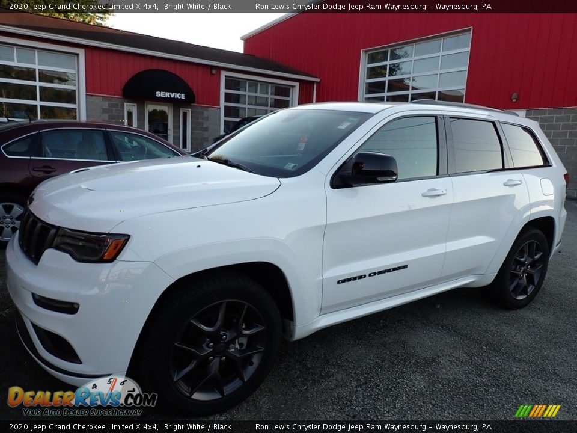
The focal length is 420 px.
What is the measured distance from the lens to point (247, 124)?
4.00 metres

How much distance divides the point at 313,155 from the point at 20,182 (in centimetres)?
421

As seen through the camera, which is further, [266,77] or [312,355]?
[266,77]

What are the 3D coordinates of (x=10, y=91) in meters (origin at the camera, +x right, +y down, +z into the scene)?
(-8.57, -3.86, 12.98)

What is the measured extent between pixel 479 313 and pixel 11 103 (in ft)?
47.4

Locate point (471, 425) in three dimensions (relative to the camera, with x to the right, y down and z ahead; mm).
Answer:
(1056, 1206, 2432)

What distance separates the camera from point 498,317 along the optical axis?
154 inches

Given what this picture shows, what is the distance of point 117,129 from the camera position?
19.2 feet

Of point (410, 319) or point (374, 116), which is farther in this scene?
point (410, 319)

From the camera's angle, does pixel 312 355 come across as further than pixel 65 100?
No

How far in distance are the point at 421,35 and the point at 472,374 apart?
1441 cm

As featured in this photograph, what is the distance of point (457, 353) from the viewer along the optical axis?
3197 millimetres

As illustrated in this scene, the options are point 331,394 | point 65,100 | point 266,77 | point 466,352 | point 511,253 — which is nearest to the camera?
point 331,394

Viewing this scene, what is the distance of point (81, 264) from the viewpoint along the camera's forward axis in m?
1.97

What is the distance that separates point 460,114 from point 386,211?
1.39m

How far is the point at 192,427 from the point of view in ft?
7.48

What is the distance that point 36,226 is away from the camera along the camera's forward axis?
230 cm

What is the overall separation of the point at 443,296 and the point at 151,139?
14.5 feet

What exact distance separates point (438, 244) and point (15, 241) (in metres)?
2.90

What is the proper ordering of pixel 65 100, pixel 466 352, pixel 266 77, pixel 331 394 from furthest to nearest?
pixel 266 77 > pixel 65 100 > pixel 466 352 > pixel 331 394

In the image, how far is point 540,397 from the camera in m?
2.70

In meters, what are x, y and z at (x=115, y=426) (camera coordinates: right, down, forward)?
(-0.94, 1.14, 2.29)

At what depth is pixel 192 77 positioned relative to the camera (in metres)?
16.1
